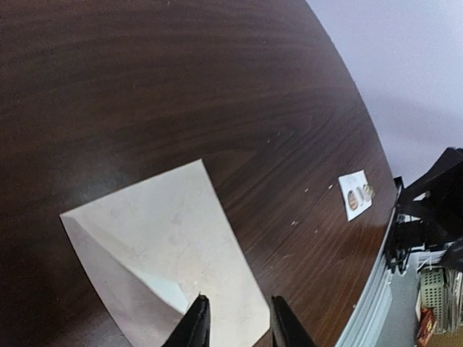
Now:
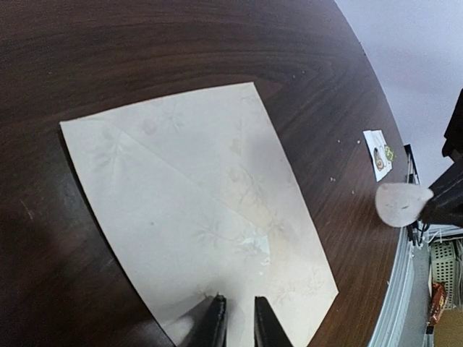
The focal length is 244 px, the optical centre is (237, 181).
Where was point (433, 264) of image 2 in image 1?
[422, 289]
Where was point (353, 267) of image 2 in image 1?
[310, 291]
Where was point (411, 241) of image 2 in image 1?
[389, 269]
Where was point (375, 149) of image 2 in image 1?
[350, 191]
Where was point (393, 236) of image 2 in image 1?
[364, 265]
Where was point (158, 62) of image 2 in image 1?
[161, 151]
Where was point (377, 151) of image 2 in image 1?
[352, 193]
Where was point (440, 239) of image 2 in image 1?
[430, 266]
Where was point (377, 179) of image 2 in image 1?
[349, 218]
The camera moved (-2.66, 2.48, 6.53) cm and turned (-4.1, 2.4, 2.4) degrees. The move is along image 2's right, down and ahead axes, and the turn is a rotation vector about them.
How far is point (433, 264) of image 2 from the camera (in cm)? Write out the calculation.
Match in image 1: (422, 289)
Lens distortion: too large to triangulate
Depth by eye: about 56.2 cm
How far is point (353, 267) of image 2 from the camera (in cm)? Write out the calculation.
Match in image 1: (310, 291)
Lens distortion: too large to triangulate
Depth by eye: about 18.8 cm
